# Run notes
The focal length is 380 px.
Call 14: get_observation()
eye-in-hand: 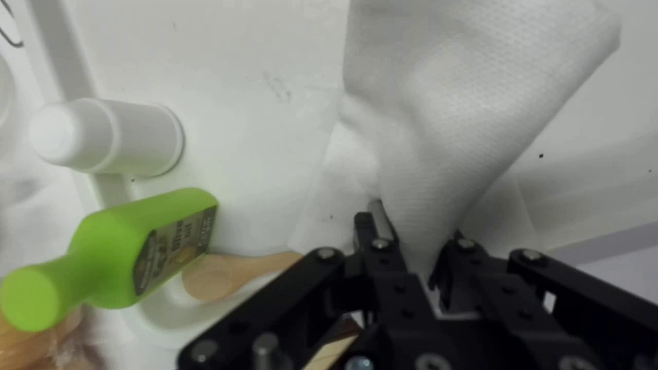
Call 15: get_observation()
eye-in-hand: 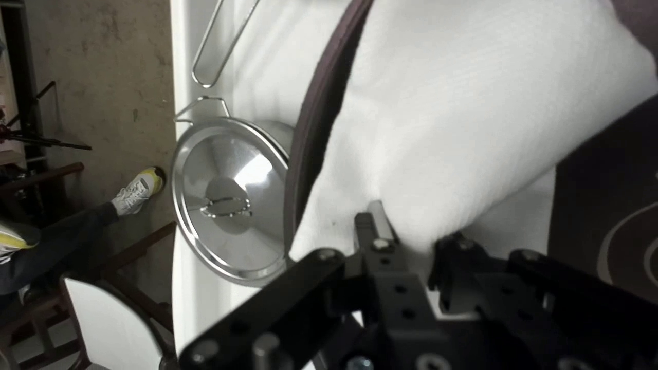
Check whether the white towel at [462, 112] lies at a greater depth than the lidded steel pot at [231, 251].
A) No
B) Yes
A) No
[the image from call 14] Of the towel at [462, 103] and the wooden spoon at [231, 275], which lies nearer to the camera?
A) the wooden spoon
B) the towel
B) the towel
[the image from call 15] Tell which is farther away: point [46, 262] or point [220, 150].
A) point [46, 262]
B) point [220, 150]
A) point [46, 262]
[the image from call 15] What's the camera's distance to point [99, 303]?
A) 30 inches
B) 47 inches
B) 47 inches
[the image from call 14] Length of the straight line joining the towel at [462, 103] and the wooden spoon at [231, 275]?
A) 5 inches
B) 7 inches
B) 7 inches
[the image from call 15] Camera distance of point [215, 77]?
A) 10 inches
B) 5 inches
A) 10 inches
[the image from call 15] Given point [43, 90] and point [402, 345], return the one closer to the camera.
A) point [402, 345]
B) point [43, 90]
A) point [402, 345]
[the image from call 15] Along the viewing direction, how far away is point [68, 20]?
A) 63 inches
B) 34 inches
A) 63 inches
